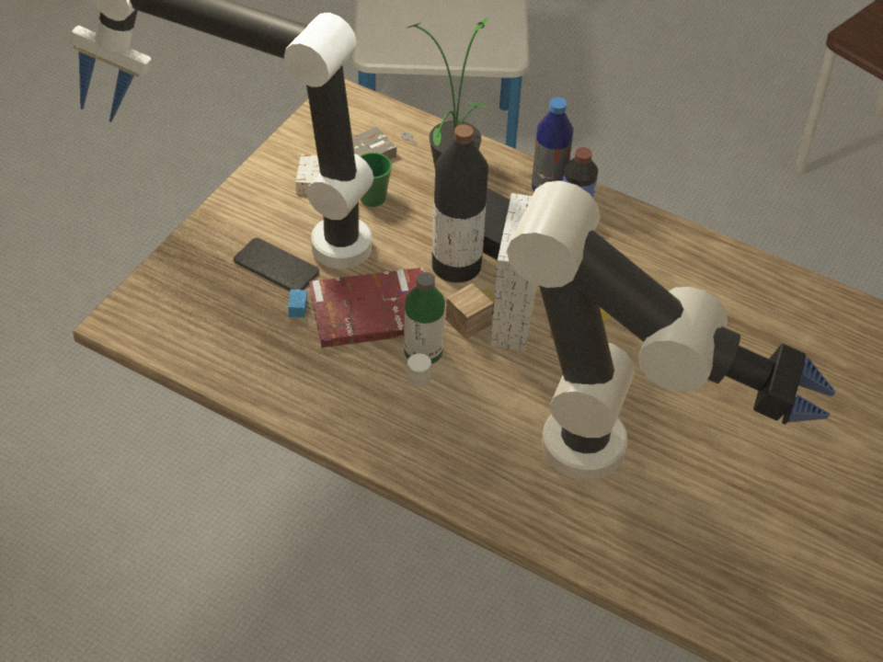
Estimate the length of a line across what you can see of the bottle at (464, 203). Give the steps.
Actual span ≈ 8.4 cm
Opposite edges: (434, 202), (485, 204)
Apparent span = √((485 − 434)² + (204 − 202)²) = 51 px
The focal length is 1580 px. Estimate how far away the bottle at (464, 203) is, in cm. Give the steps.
Distance = focal length × actual span ÷ apparent span = 1580 × 8.4 ÷ 51 = 260.2 cm
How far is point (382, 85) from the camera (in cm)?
456.2
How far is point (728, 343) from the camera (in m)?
2.22
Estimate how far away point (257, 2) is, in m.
4.80
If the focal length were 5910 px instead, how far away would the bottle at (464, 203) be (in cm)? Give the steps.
Distance = focal length × actual span ÷ apparent span = 5910 × 8.4 ÷ 51 = 973.4 cm
